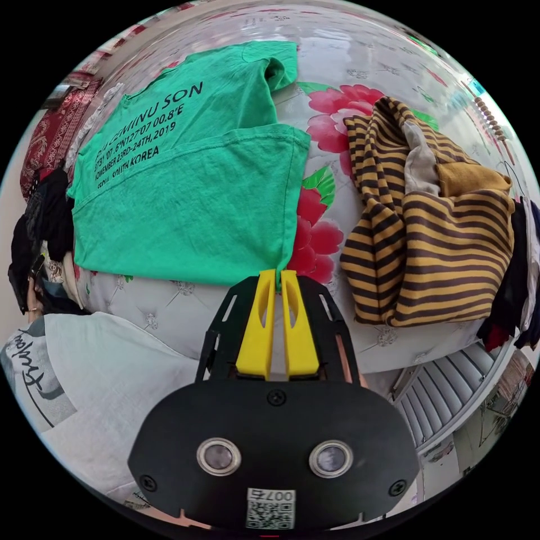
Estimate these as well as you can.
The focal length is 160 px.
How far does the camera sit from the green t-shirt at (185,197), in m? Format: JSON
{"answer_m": 0.171}
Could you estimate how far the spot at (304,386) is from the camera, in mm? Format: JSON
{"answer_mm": 47}
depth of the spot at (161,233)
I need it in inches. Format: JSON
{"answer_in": 7.4}
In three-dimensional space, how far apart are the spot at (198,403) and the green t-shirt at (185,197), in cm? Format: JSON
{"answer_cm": 21.3}
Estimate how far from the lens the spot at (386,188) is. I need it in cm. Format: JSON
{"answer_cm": 10.5}
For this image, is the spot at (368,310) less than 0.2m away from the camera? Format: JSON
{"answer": true}
